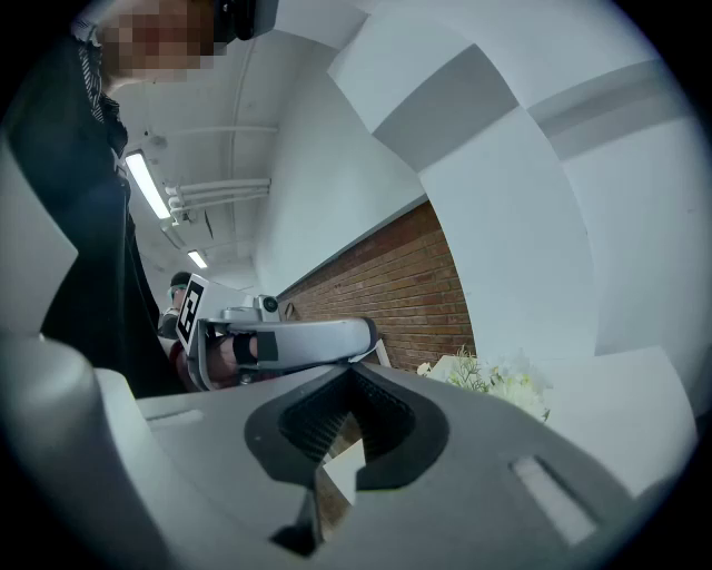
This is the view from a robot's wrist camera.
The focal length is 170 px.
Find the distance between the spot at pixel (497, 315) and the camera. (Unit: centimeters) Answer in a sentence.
The depth of the spot at pixel (497, 315) is 41.0 centimetres.
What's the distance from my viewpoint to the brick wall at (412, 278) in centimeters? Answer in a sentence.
From the lens, the brick wall at (412, 278) is about 84.8 centimetres away.
